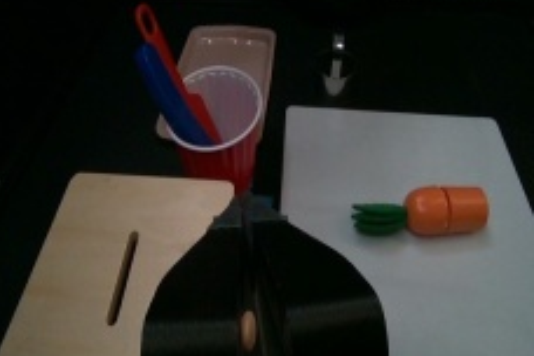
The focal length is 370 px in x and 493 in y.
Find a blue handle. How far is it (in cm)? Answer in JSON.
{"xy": [165, 92], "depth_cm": 34.0}
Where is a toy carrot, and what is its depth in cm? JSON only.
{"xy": [432, 209], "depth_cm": 35.2}
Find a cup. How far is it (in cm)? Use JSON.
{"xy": [233, 99], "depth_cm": 41.6}
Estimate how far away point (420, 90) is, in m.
0.512
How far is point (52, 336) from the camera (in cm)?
24.4
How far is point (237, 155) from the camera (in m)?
0.353
